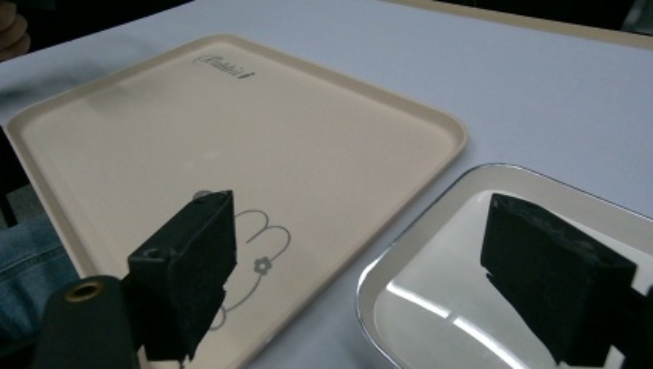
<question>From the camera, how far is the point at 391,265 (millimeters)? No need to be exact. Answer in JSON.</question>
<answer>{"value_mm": 186}</answer>
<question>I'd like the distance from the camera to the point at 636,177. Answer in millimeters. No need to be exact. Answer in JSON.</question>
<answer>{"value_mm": 220}</answer>
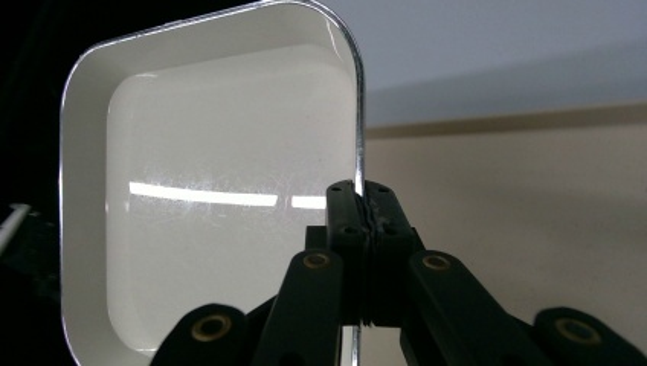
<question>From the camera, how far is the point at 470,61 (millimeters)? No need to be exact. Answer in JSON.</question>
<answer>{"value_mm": 239}</answer>
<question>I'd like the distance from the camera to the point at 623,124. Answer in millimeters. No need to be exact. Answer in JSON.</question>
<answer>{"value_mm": 154}</answer>
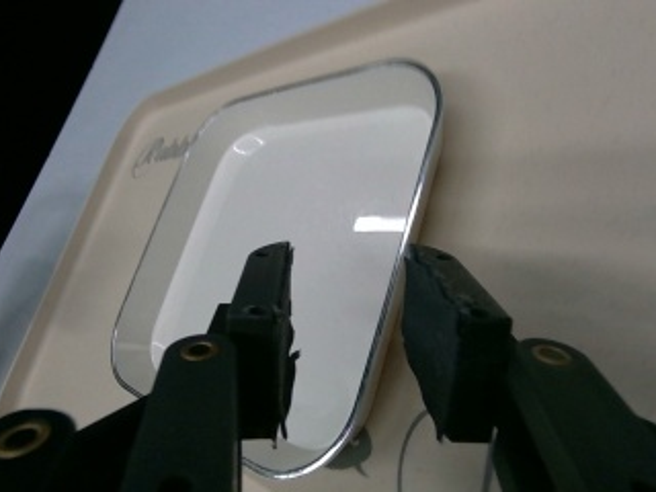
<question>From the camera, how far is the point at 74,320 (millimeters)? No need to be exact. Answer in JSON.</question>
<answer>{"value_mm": 292}</answer>
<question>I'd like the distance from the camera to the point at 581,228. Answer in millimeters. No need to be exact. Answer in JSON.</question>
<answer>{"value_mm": 126}</answer>
